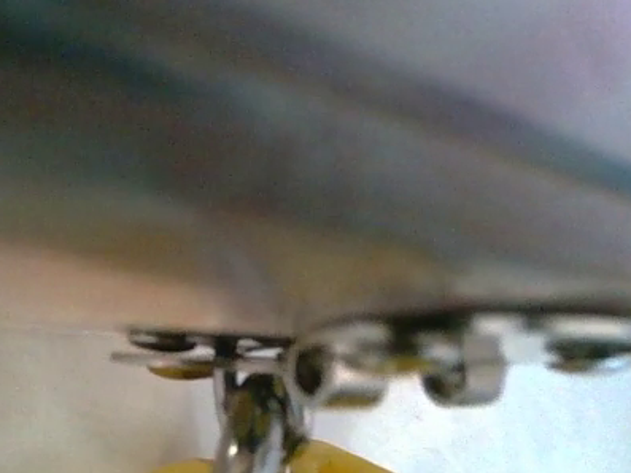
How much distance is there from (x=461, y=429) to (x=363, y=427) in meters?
0.032

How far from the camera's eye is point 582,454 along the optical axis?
0.594 ft

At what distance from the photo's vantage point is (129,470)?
0.094m

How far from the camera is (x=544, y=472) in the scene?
6.60 inches

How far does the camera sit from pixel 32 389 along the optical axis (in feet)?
0.284

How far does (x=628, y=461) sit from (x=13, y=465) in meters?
0.181

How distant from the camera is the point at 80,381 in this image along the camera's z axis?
0.299ft

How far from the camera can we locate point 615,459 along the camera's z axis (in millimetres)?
192

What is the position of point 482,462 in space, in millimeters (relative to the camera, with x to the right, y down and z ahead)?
(39, 54, 152)

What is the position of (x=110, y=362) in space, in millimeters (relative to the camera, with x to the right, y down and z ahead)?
(-32, 20, 95)

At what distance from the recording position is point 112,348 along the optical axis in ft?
0.312

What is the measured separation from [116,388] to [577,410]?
0.139 meters

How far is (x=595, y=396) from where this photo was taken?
19.1cm
